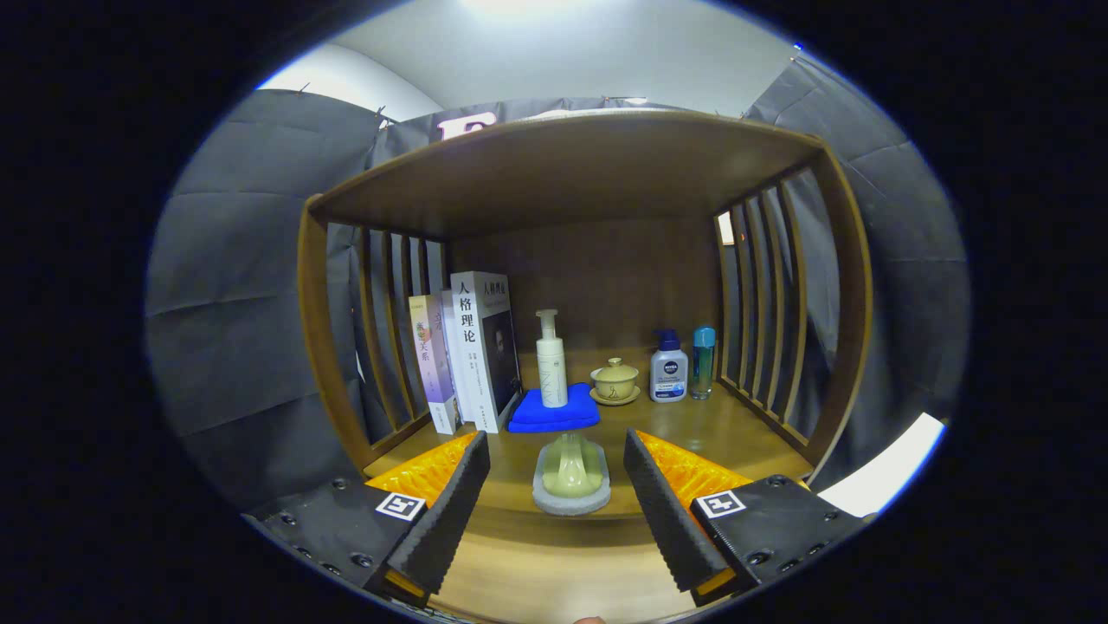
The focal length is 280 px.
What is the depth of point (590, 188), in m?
0.312
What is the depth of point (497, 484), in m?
0.259
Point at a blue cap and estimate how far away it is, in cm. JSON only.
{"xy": [705, 334], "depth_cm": 40.0}
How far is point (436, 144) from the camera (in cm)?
17.1
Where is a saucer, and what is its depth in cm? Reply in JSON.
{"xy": [621, 401], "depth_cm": 43.0}
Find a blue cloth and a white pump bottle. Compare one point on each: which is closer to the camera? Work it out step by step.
Blue cloth: pixel (537, 419), depth ≈ 38.6 cm
White pump bottle: pixel (548, 345), depth ≈ 42.8 cm
Comparison: 38.6 < 42.8
Closer: blue cloth
